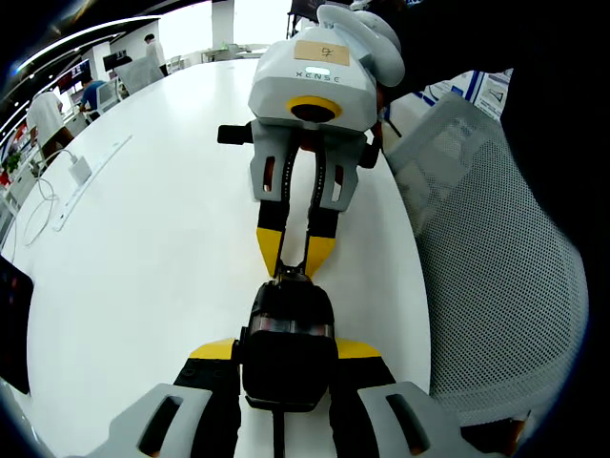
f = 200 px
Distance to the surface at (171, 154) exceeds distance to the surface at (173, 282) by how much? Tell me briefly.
The gap is 11.3 centimetres.

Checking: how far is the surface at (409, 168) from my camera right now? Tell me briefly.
About 31.2 centimetres.

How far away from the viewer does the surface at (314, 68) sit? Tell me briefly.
6.5 centimetres from the camera.

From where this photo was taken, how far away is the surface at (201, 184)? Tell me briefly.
I'd say 24.5 centimetres.

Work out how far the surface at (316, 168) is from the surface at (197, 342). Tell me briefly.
Roughly 18.0 centimetres in a straight line.

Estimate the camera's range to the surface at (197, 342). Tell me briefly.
That's 14.6 centimetres.

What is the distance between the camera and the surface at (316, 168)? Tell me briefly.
Around 15.9 centimetres.

